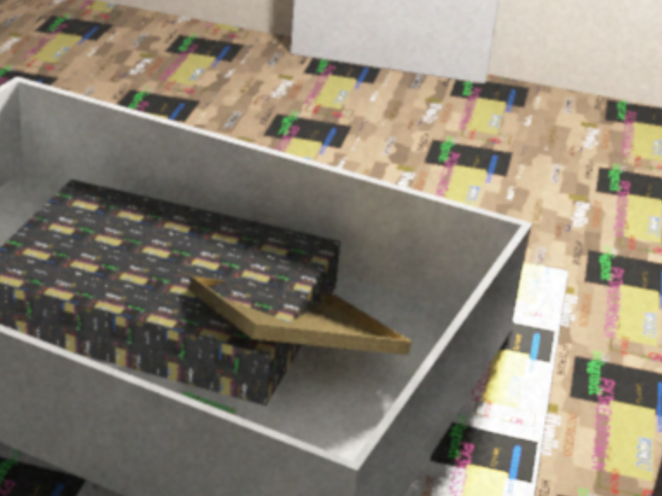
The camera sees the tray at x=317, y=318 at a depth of 120.4 cm.
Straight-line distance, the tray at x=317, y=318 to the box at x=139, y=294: 16.8 cm.
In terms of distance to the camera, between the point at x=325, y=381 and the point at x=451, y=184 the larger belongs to the point at x=451, y=184.
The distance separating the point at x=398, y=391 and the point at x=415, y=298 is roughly 15.7 cm.
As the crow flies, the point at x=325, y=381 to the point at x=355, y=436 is 7.9 cm.
